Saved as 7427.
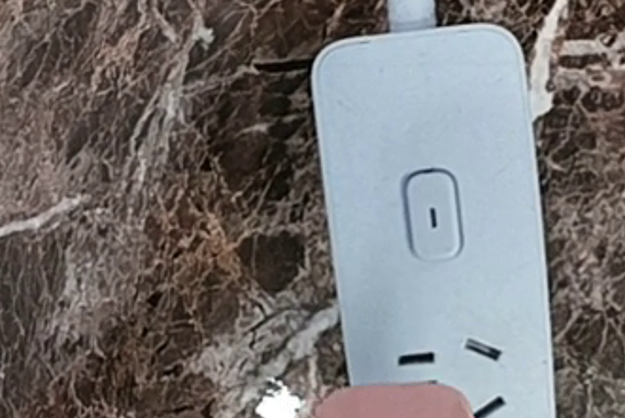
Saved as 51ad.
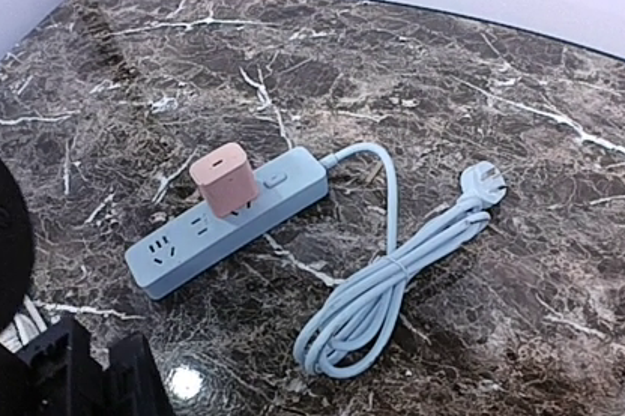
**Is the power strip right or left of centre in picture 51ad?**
left

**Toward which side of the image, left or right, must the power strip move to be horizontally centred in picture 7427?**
left

